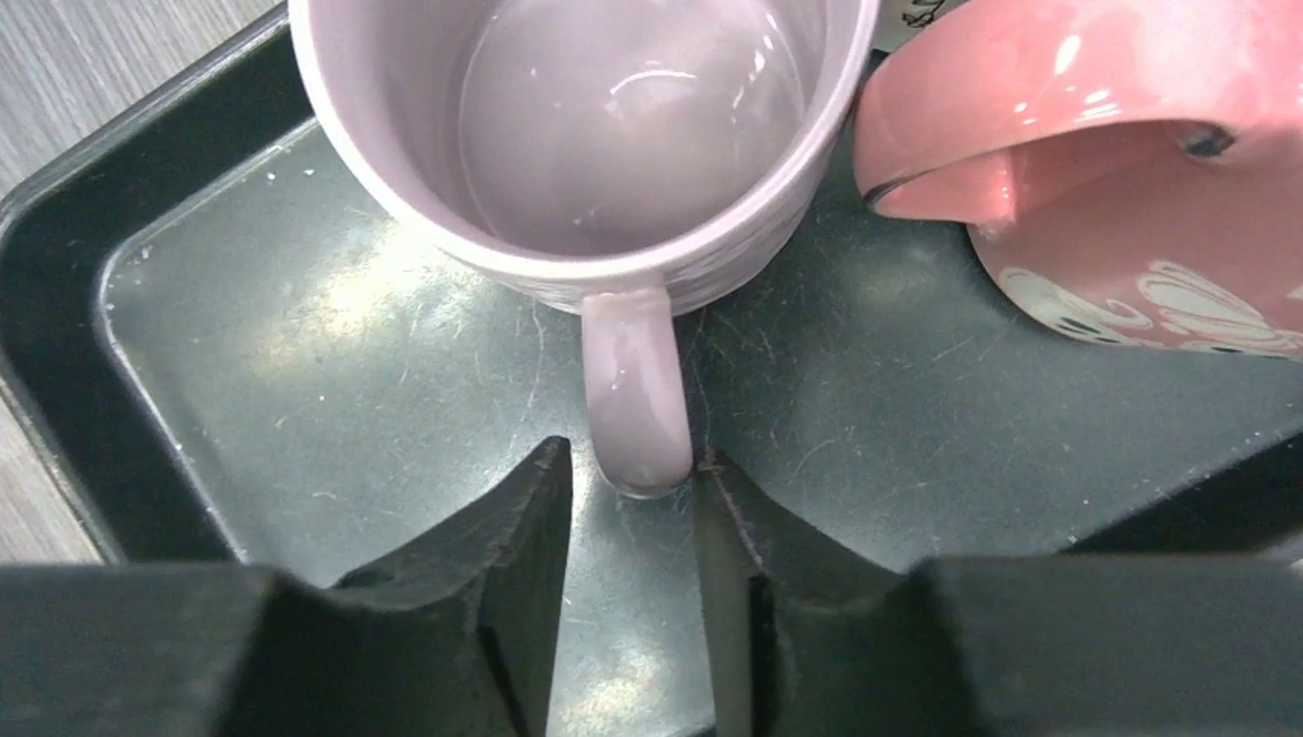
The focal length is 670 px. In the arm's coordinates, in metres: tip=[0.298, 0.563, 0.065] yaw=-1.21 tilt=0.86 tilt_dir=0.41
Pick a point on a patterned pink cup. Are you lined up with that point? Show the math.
Patterned pink cup: at (1079, 123)
Spot straight below the gripper: (630, 457)
Offset right in the image ≈ 0.056 m
Offset up in the image ≈ 0.047 m
Image right, in the arm's axes = (cos(yaw), sin(yaw)) = (cos(-1.21), sin(-1.21)) = (0.353, -0.936)
Image up, in the arm's axes = (-sin(yaw), cos(yaw)) = (0.936, 0.353)
Move = offset right · image right + offset up · image up = 0.056 · (0.353, -0.936) + 0.047 · (0.936, 0.353) = (0.064, -0.036) m
New position = tip + move = (0.298, 0.563) + (0.064, -0.036) = (0.362, 0.527) m
Distance to move = √(0.064² + (-0.036)²) = 0.073 m
Lined up (within 0.02 m)? 0.073 ≥ 0.02, so no
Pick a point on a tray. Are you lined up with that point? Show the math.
Tray: at (286, 384)
Spot straight below the gripper: (630, 457)
Offset right in the image ≈ -0.106 m
Offset up in the image ≈ 0.016 m
Image right, in the arm's axes = (cos(yaw), sin(yaw)) = (cos(-1.21), sin(-1.21)) = (0.353, -0.936)
Image up, in the arm's axes = (-sin(yaw), cos(yaw)) = (0.936, 0.353)
Move = offset right · image right + offset up · image up = -0.106 · (0.353, -0.936) + 0.016 · (0.936, 0.353) = (-0.022, 0.105) m
New position = tip + move = (0.298, 0.563) + (-0.022, 0.105) = (0.276, 0.668) m
Distance to move = √((-0.022)² + 0.105²) = 0.107 m
Lined up (within 0.02 m)? 0.107 ≥ 0.02, so no
